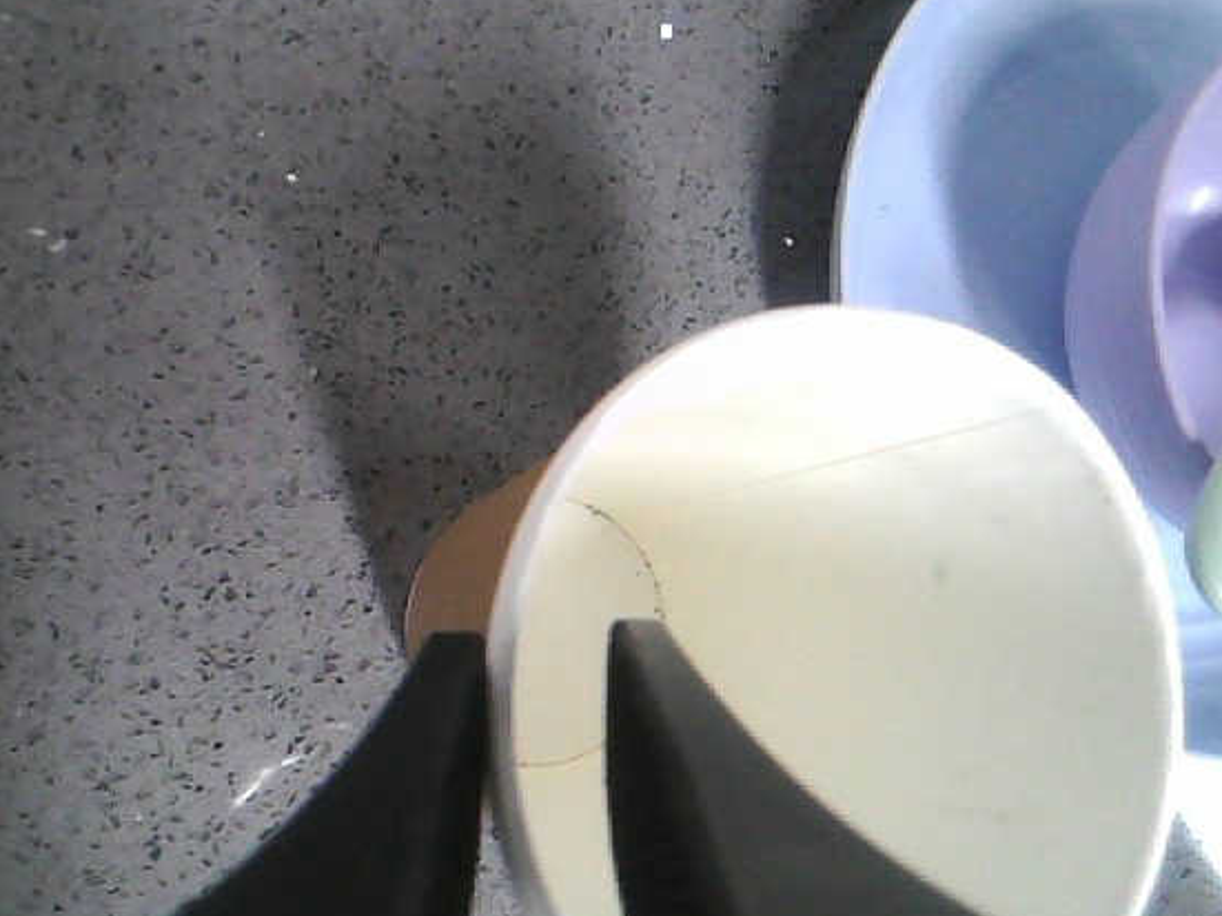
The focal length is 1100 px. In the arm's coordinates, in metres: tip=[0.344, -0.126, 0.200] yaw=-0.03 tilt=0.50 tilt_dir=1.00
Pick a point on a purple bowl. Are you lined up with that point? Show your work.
Purple bowl: at (1134, 313)
Going straight down, the gripper lands at: (381, 588)
Error right in the image ~ 0.149 m
Error up in the image ~ 0.060 m
Image right, in the arm's axes = (cos(yaw), sin(yaw)) = (cos(-0.03), sin(-0.03)) = (1.000, -0.030)
Image up, in the arm's axes = (-sin(yaw), cos(yaw)) = (0.030, 1.000)
Move = error right * image right + error up * image up = 0.149 * (1.000, -0.030) + 0.060 * (0.030, 1.000) = (0.151, 0.056) m
New position = tip + move = (0.344, -0.126) + (0.151, 0.056) = (0.495, -0.070) m
Length of the move = sqrt(0.151**2 + 0.056**2) = 0.161 m
Lined up (within 0.02 m)? 0.161 >= 0.02, so no
